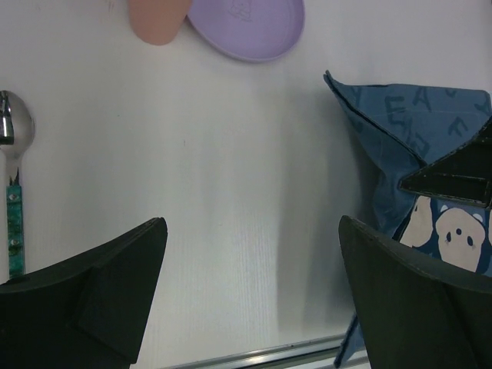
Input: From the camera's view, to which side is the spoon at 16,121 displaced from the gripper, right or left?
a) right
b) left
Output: b
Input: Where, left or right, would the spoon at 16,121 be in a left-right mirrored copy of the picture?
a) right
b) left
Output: a
